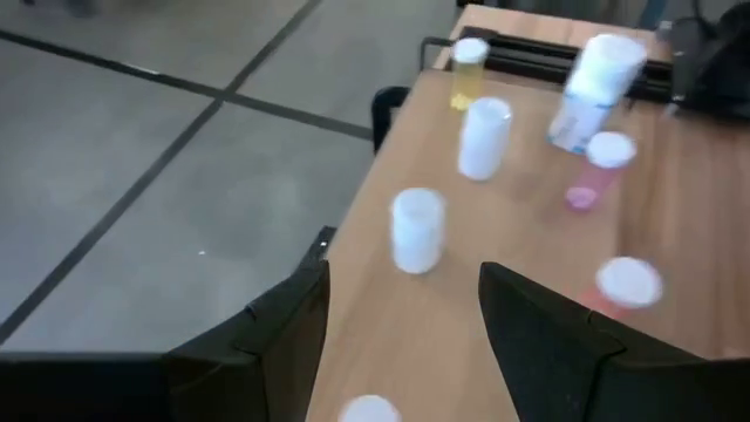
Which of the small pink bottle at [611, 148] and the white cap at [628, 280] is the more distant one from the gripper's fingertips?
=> The small pink bottle.
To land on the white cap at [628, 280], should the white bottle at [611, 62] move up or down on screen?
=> Down.
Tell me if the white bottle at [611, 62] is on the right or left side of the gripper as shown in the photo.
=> Right.
